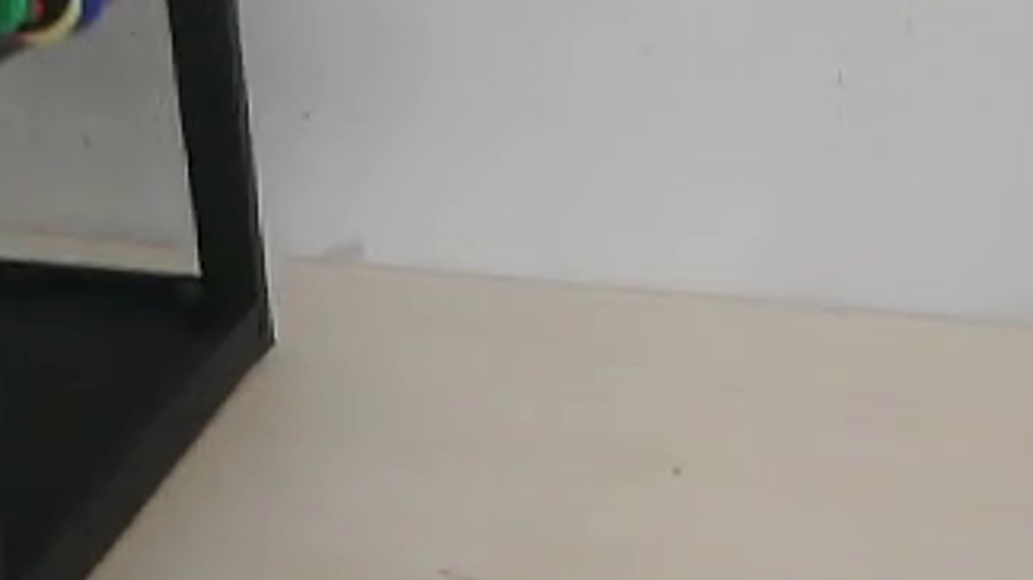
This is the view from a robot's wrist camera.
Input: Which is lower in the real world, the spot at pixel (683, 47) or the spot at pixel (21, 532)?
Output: The spot at pixel (21, 532)
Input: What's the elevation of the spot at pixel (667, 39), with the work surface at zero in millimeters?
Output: Roughly 112 millimetres
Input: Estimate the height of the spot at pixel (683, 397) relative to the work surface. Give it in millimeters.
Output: Roughly 0 millimetres
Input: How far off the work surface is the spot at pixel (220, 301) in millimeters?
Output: Roughly 21 millimetres
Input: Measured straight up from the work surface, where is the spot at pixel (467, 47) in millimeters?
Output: Roughly 101 millimetres
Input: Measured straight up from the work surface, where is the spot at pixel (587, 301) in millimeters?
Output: Roughly 0 millimetres
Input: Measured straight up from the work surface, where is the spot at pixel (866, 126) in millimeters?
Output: Roughly 83 millimetres
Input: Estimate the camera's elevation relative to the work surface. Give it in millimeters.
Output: Roughly 276 millimetres
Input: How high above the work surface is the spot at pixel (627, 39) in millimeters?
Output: Roughly 110 millimetres
